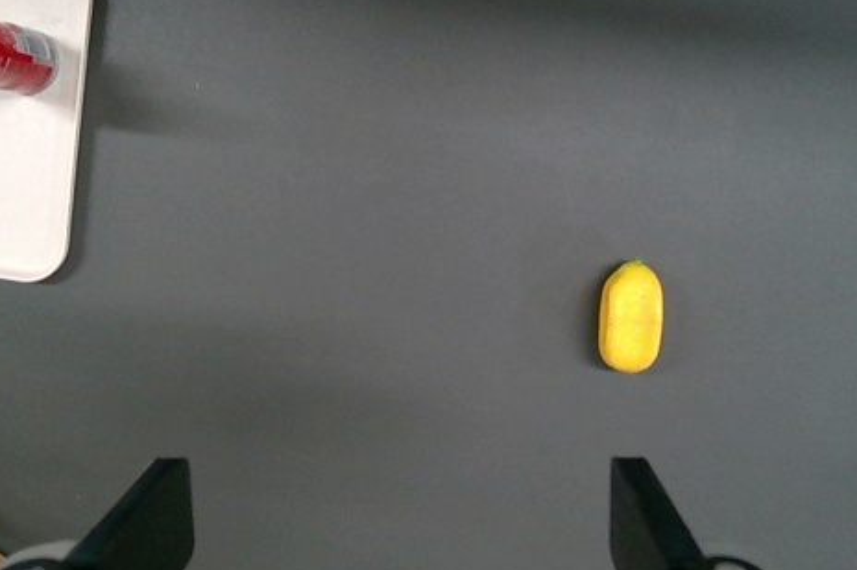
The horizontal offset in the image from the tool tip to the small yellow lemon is 0.15m to the right.
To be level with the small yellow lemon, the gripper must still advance 0.38m.
